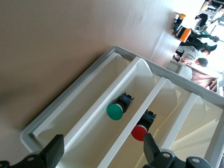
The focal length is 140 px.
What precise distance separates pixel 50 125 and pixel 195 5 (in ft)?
3.723

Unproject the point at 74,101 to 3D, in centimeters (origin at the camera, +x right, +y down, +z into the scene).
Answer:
(-8.0, 3.2, 27.7)

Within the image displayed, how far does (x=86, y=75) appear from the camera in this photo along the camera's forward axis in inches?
11.78

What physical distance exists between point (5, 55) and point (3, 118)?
105mm

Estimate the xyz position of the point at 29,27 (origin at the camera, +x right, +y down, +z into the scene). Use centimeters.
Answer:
(-10.4, -7.2, 16.8)

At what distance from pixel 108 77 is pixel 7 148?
23.9cm

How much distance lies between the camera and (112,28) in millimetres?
306

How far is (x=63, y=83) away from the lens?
0.904 ft

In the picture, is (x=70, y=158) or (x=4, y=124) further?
(x=70, y=158)

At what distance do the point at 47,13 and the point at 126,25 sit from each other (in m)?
0.219

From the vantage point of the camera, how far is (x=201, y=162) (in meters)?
0.093

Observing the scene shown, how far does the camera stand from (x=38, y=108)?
0.255m

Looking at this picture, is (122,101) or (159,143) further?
(122,101)

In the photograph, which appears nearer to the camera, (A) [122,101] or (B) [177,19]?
(A) [122,101]

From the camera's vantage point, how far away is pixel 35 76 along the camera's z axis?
21.2cm

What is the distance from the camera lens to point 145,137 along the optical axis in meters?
0.139

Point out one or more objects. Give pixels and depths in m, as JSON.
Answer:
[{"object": "green-capped button", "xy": [115, 111], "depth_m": 0.295}, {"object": "red-capped button", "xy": [139, 133], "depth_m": 0.282}]

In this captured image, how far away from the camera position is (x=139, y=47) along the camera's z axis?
1.635 ft
